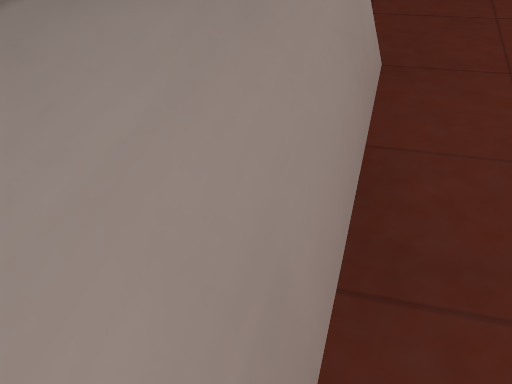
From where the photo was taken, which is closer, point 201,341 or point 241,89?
point 201,341

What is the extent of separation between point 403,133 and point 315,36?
719mm

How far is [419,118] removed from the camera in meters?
1.08

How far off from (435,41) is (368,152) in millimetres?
626

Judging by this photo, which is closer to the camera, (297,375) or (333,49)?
(297,375)

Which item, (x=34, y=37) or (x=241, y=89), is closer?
(x=34, y=37)

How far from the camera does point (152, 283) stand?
0.18 m

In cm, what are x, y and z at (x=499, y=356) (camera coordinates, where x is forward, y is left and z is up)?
(62.2, -31.8, -21.5)

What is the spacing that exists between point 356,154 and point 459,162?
2.046 feet

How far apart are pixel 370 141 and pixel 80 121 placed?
88.9cm

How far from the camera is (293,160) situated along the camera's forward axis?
27.4 cm

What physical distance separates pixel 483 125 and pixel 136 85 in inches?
39.24

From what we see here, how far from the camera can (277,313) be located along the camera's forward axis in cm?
22.4

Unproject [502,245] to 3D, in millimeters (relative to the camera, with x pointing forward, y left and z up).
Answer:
(771, -399, -87)

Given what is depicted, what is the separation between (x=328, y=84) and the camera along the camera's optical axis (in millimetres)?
351

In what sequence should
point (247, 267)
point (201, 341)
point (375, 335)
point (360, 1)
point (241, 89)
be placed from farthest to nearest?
1. point (375, 335)
2. point (360, 1)
3. point (241, 89)
4. point (247, 267)
5. point (201, 341)

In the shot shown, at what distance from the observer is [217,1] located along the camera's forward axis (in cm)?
31.1

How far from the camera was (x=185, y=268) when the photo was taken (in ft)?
0.62

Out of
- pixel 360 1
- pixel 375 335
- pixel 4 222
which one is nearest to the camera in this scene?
pixel 4 222

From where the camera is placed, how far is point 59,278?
15.4cm

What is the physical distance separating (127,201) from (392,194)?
0.76m

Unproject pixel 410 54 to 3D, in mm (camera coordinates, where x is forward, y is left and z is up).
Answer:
(1348, -437, 389)

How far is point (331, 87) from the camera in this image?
352mm
